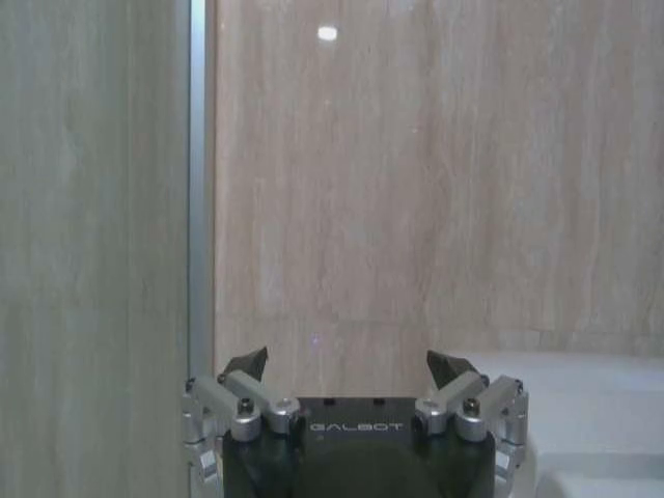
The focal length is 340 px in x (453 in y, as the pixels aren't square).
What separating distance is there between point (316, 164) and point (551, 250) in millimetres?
416

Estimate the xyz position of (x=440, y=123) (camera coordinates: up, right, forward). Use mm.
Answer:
(170, 177, 564)

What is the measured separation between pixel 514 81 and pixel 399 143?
0.213 meters

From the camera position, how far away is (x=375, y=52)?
55.8 centimetres

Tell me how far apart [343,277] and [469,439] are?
44.1 cm

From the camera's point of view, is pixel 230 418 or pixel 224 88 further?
pixel 224 88

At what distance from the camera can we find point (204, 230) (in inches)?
21.11

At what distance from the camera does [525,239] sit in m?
0.574

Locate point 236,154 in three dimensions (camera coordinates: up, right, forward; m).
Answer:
(0.128, -0.162, 0.547)

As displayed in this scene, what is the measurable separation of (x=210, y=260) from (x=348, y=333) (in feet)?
0.792

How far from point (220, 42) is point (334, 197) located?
266 mm

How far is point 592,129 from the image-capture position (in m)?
0.569

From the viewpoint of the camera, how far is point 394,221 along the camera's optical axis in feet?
1.843

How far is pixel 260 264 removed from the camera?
550 mm

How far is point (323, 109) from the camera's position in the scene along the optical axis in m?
0.554

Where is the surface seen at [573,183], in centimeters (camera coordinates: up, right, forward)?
(9.8, 40.8, 57.1)

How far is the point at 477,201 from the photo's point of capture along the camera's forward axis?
57.0cm

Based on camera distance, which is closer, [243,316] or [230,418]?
[230,418]

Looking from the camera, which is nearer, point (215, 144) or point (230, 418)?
point (230, 418)

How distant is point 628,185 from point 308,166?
54.7cm

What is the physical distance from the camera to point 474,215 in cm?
57.0
